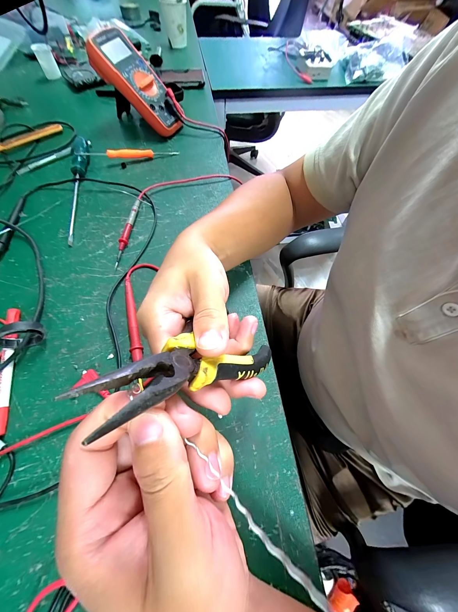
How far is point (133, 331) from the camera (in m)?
0.274
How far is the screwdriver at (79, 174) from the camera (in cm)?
38.0
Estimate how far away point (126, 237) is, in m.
0.342
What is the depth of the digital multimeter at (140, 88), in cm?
43.2
